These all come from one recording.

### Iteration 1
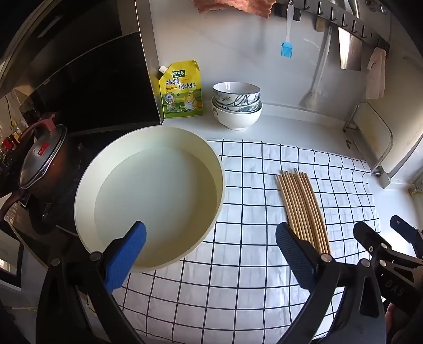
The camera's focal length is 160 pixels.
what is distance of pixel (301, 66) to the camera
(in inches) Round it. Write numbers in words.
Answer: Thirteen inches.
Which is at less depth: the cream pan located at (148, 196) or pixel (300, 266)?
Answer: Pixel (300, 266).

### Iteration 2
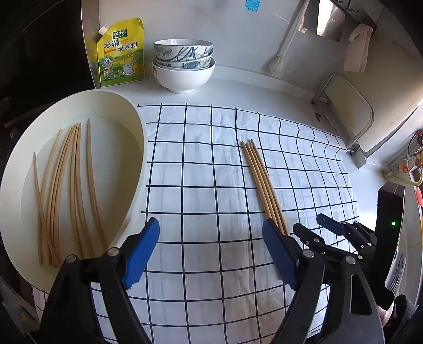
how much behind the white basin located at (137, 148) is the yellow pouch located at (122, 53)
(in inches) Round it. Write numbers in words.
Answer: Two inches.
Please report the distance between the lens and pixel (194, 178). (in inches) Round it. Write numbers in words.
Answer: Nine inches.
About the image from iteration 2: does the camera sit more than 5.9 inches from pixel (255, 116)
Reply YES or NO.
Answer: YES.
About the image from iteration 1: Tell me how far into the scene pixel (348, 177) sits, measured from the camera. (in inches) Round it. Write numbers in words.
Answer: Thirteen inches.
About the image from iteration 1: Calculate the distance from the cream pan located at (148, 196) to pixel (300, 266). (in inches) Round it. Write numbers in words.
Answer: Eleven inches.
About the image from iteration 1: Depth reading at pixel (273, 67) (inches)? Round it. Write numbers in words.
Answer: Fourteen inches.
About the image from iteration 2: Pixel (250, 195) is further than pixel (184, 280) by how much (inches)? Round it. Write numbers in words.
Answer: Three inches.
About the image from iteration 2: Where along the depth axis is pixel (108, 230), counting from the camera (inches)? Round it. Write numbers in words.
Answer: Six inches.
